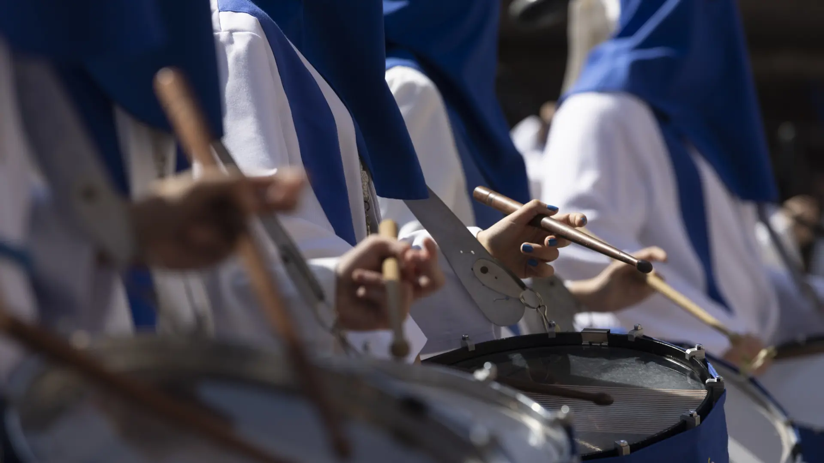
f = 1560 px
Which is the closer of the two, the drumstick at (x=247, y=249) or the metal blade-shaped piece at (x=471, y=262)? The drumstick
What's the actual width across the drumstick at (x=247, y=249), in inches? 0.7 in
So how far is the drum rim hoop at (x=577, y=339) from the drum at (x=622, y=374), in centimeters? 9.9 cm
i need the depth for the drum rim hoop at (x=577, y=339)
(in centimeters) 193.5 cm
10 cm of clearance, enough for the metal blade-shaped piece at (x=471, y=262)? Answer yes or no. Yes
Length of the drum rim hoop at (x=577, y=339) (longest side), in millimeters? 349 mm
